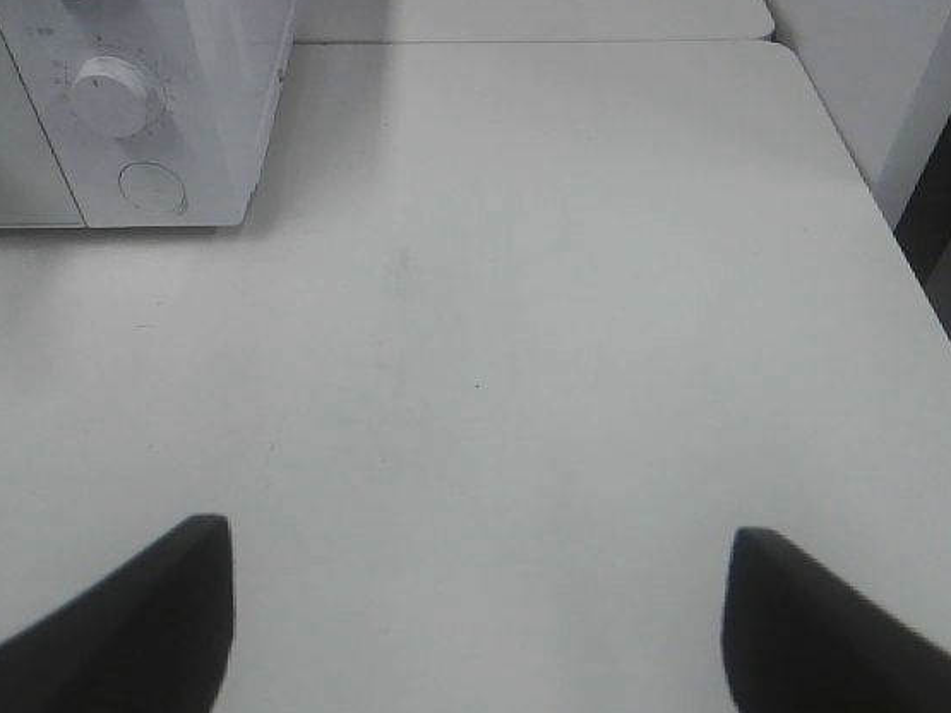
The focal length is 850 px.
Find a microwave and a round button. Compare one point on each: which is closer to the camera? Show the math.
Microwave: at (108, 101), depth: about 42.3 cm
Round button: at (151, 187), depth: about 47.9 cm
Compare the depths: 42.3 < 47.9
Answer: microwave
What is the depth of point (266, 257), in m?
0.502
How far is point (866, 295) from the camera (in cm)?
47.9
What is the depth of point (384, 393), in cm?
43.4
